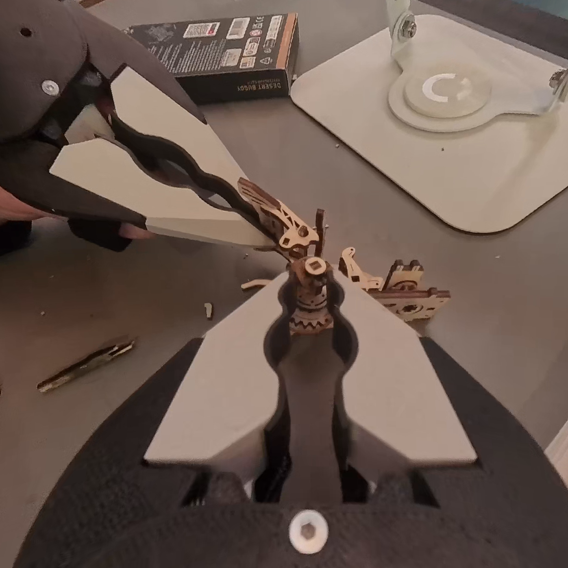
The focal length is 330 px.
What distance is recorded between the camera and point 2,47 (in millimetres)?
150

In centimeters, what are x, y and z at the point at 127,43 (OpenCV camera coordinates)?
(-7.2, -11.2, 16.9)

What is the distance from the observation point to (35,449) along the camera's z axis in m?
0.184

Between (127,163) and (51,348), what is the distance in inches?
5.21

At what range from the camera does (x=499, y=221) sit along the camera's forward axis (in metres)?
0.190

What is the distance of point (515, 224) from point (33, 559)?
237 mm

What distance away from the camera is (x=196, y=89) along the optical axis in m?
0.308

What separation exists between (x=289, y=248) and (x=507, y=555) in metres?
0.129

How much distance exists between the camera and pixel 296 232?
0.516ft

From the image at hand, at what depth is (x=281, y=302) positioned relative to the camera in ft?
0.368

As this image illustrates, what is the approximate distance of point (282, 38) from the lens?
305 millimetres

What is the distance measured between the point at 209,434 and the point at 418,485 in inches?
1.67

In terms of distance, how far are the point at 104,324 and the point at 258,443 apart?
18.5 centimetres

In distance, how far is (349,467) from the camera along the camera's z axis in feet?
0.474

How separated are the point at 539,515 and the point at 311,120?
0.289m

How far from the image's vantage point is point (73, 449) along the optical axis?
17.9 cm

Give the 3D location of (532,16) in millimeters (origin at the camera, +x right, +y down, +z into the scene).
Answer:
(224, -239, 291)

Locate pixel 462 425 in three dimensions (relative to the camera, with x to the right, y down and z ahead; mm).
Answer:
(38, 30, 65)
